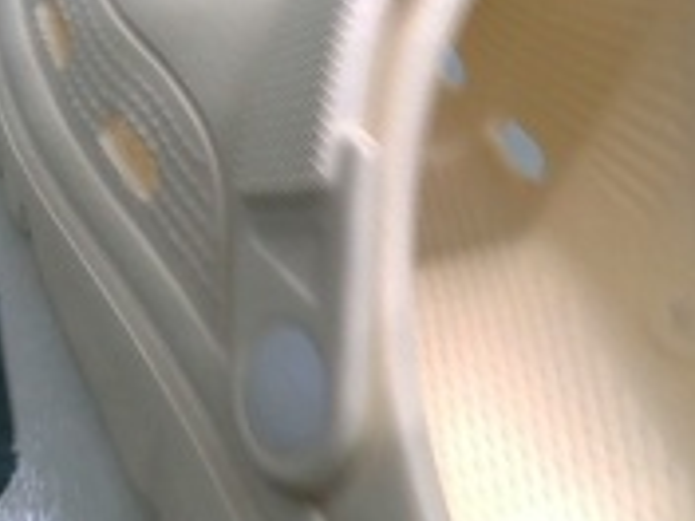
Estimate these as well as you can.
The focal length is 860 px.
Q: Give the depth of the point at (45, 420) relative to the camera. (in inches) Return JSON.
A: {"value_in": 5.8}
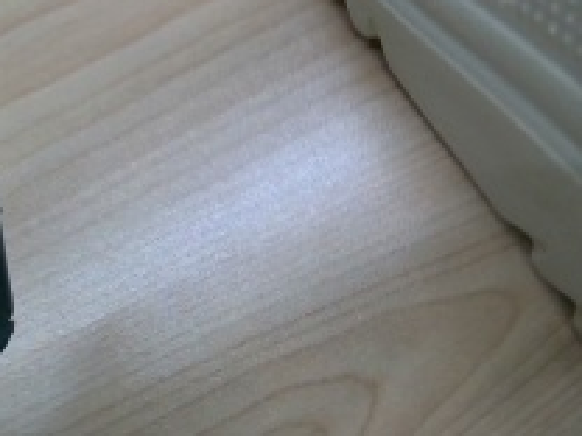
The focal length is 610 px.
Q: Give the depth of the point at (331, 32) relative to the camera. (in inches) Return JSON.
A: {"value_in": 6.2}
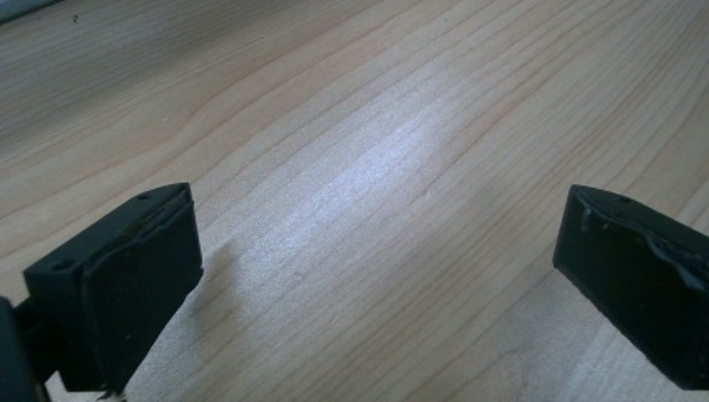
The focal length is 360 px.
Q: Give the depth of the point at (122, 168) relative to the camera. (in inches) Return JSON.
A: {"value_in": 4.7}
